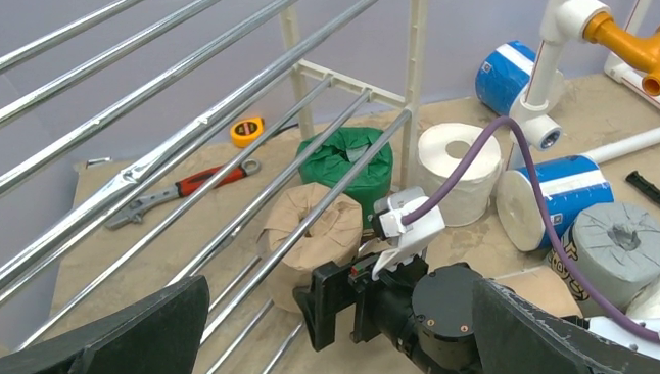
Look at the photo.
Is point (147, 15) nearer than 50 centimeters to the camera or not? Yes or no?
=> No.
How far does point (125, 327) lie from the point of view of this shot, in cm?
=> 10 centimeters.
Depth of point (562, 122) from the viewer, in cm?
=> 76 centimeters.
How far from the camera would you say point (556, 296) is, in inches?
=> 17 inches.
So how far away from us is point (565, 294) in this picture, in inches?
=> 17 inches.
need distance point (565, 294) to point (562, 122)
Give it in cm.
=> 43 centimeters.
